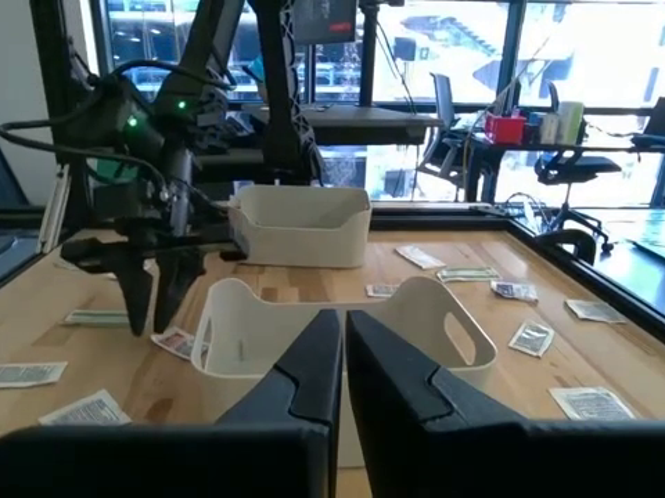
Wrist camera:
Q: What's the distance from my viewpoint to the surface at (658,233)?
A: Roughly 3.621 m.
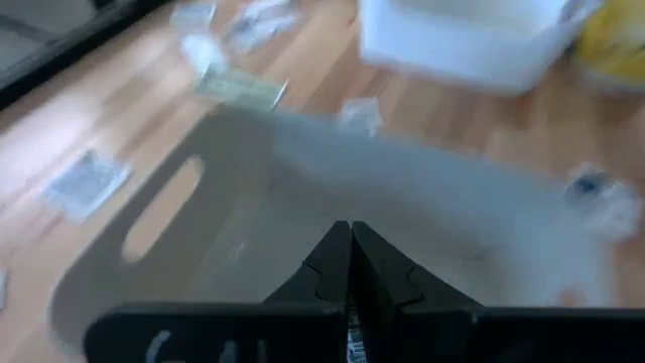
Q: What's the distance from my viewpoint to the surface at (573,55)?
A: Roughly 0.343 m.
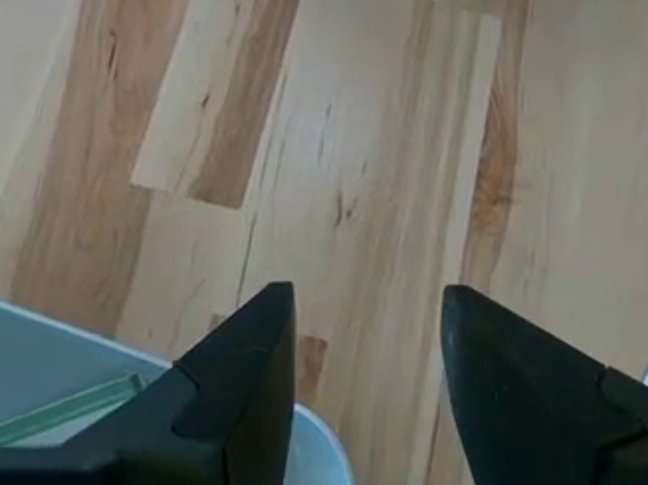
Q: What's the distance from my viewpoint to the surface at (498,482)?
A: Roughly 0.085 m.
